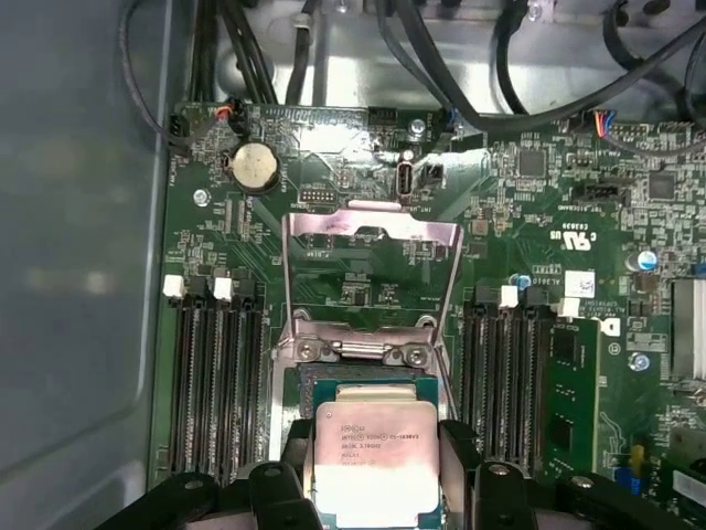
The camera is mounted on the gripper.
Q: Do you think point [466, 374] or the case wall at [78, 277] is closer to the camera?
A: case wall at [78, 277]
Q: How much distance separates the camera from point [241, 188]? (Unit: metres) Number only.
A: 0.195
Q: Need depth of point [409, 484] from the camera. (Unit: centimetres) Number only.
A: 15.3
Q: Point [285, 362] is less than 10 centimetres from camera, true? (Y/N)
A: N
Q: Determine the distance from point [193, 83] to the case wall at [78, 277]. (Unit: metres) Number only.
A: 0.117
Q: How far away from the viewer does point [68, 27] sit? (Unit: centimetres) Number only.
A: 13.1
